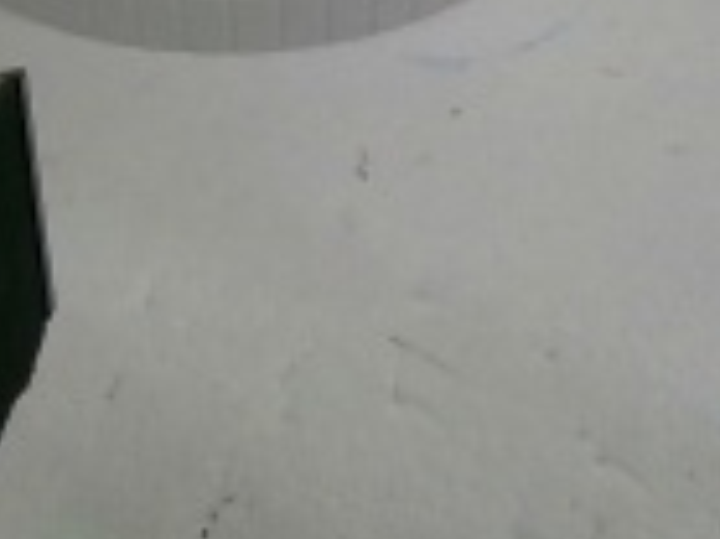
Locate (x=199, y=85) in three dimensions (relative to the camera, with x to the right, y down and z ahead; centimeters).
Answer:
(-3.3, -3.8, 22.8)

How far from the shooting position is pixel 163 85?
0.746 ft

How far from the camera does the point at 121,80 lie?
0.228 meters

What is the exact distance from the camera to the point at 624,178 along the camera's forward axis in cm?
21.6

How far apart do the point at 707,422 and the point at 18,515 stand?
0.354 feet

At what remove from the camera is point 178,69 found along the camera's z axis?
23.1 centimetres

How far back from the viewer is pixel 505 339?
19.1 cm

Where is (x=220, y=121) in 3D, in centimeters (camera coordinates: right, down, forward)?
(-2.8, -2.9, 22.1)

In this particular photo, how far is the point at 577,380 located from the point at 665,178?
51 mm

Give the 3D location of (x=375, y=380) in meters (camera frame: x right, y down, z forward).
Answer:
(0.002, 0.018, 0.186)

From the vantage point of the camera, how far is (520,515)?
0.565 ft

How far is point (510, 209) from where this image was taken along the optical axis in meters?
0.210

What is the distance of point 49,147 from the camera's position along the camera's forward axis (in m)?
0.215

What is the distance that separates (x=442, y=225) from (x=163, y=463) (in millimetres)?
67

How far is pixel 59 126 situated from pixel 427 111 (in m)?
0.073

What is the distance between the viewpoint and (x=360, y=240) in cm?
20.4

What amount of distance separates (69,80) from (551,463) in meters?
0.123
